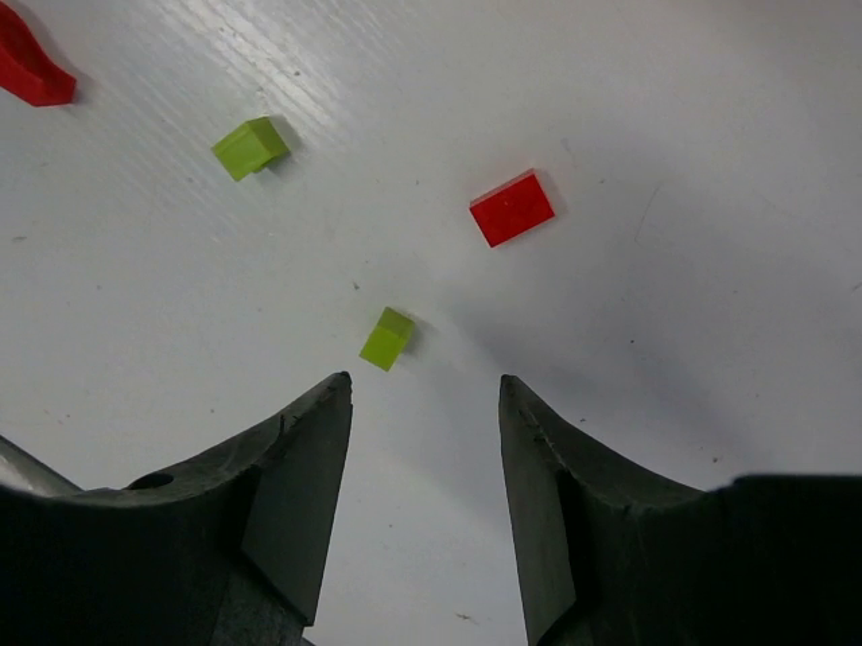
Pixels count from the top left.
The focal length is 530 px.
(1) Could you tell me how long the small yellow-green lego at column 252, row 144 is in the real world?
Solution: ~2cm
